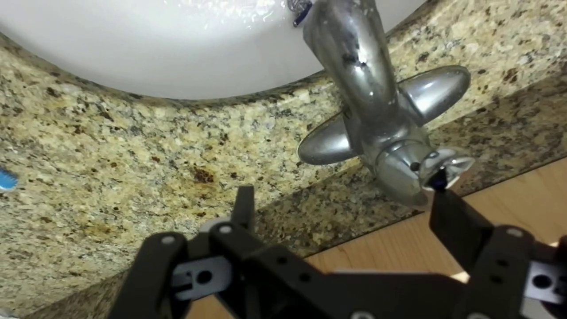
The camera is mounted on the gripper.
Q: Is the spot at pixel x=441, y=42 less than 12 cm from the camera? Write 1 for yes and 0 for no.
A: 0
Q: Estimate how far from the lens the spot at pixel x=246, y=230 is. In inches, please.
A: About 4.6 in.
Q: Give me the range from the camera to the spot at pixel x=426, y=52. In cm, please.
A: I'd say 25.9 cm.
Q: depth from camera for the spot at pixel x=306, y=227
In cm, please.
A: The depth is 32.2 cm.
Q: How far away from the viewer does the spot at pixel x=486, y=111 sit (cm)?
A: The depth is 29.7 cm.
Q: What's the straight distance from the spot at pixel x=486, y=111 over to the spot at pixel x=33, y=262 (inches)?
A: Estimated: 20.8 in.
